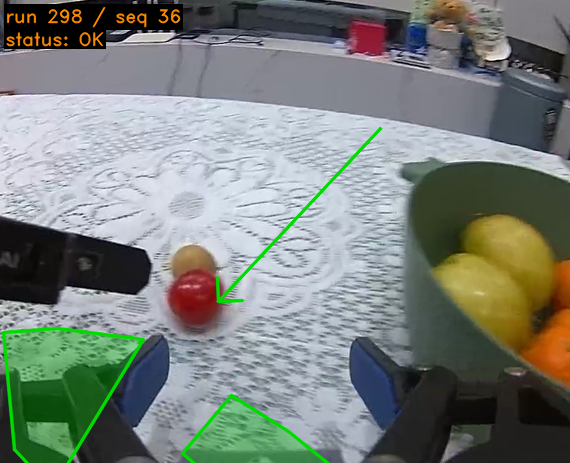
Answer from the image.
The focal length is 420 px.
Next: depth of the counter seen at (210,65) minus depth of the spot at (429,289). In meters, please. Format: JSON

{"value_m": 1.378}

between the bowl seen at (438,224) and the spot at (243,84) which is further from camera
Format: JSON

{"value": "spot at (243,84)"}

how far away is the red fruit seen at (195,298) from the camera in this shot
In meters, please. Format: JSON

{"value_m": 0.222}

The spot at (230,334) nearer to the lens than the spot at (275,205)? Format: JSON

{"value": true}

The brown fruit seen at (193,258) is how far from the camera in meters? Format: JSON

{"value_m": 0.246}

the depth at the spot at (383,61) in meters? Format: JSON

{"value_m": 1.480}

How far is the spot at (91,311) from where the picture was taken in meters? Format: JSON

{"value_m": 0.232}

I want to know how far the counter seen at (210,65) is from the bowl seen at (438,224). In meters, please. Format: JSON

{"value_m": 1.483}

